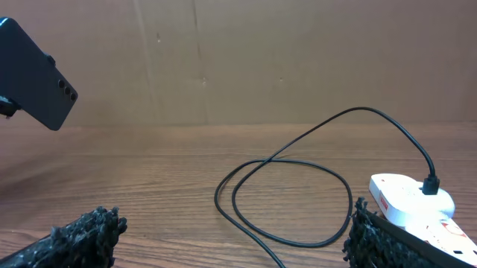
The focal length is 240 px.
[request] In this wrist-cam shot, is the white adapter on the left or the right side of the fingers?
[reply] right
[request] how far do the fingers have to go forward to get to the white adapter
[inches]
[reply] 5.3in
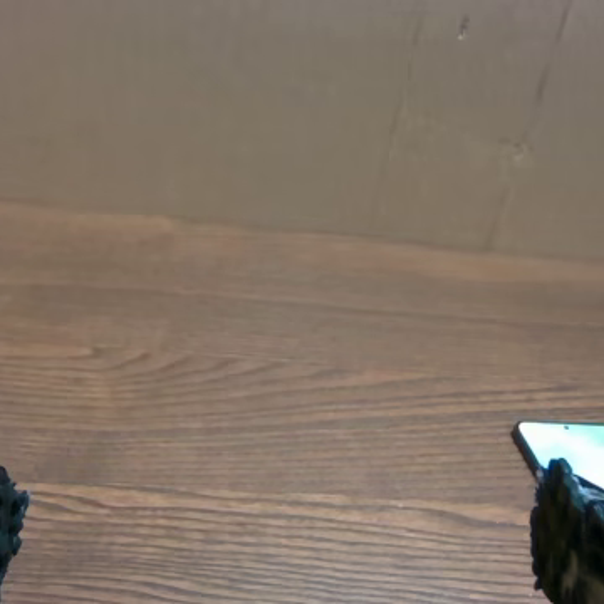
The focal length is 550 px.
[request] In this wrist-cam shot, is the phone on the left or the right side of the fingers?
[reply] right
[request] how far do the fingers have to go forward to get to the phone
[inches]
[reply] 8.3in
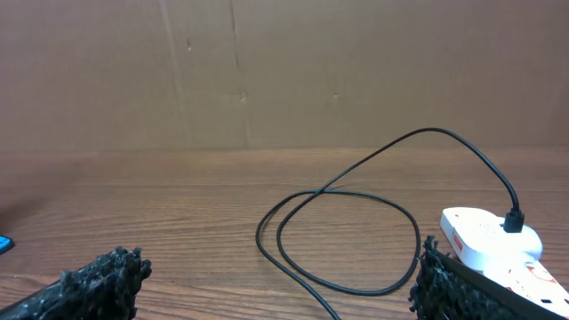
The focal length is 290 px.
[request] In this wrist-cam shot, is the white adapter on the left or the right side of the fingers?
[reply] right
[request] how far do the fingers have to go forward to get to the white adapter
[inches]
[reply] 5.3in
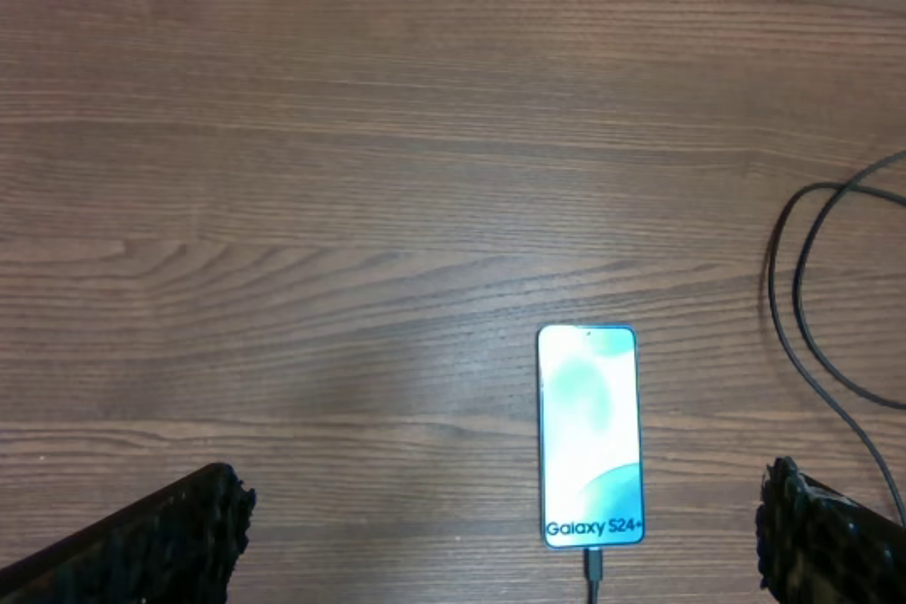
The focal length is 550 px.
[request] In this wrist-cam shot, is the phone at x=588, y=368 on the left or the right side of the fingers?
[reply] right
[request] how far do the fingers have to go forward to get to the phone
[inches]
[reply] 10.7in
